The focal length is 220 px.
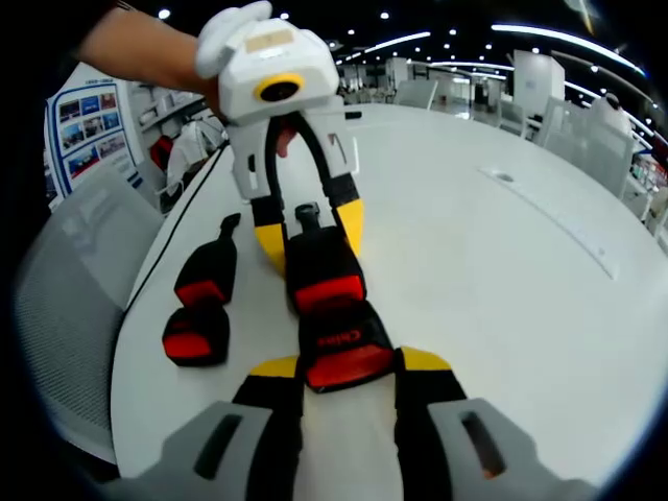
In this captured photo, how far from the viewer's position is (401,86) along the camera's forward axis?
4.346 ft

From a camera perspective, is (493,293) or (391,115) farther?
(391,115)

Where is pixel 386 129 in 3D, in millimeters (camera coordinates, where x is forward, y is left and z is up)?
(560, -131, 371)

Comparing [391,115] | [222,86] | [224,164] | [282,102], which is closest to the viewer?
[222,86]

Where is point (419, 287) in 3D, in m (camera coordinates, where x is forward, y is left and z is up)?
(0.159, -0.059, -0.023)

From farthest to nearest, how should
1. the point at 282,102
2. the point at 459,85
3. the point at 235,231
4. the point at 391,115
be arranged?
1. the point at 459,85
2. the point at 391,115
3. the point at 235,231
4. the point at 282,102

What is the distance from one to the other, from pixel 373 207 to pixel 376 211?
10 mm

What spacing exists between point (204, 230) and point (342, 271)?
23.7cm

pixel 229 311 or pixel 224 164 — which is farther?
pixel 224 164

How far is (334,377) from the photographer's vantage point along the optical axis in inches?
3.91

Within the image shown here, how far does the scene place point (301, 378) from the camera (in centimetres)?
9.1

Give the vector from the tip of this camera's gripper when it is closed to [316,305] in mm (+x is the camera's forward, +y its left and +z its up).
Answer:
(11, 20, 31)

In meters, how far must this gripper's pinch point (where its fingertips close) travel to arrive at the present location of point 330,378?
0.03

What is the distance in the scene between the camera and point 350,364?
0.330ft

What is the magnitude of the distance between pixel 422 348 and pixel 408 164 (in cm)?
31.2

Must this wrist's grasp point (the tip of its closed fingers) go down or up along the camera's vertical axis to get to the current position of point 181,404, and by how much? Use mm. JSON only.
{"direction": "down", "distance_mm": 46}

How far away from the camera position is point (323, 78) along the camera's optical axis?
0.09 metres

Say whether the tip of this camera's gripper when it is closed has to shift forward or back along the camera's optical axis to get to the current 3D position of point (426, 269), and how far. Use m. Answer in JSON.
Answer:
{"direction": "forward", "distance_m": 0.046}

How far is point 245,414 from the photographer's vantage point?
0.05 meters

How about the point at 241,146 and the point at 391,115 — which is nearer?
the point at 241,146

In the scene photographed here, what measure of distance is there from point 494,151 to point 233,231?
0.57 m

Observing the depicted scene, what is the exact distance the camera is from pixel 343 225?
0.17 m

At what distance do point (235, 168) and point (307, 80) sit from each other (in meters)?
0.09

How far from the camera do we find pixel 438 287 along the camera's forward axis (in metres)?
0.16

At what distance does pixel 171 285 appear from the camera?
0.19 metres

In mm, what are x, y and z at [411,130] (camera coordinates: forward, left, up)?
(536, -200, 360)

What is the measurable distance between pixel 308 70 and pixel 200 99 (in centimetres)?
260.6
